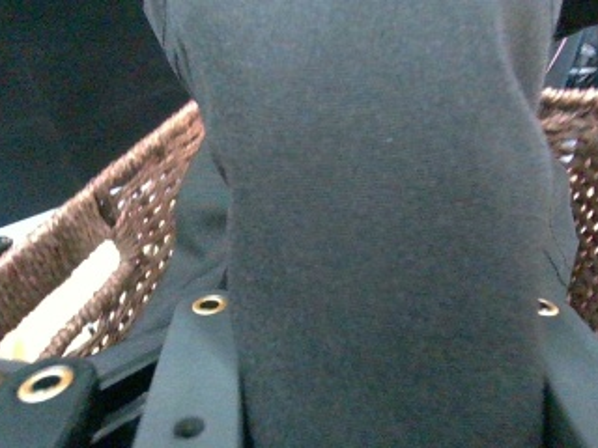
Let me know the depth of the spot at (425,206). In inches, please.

That's 2.1 in.

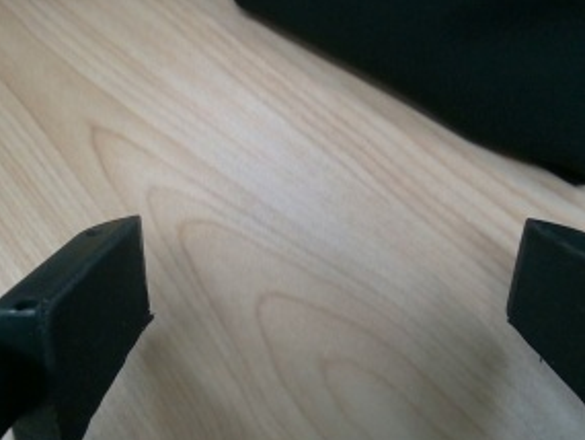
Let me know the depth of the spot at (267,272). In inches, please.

That's 4.4 in.

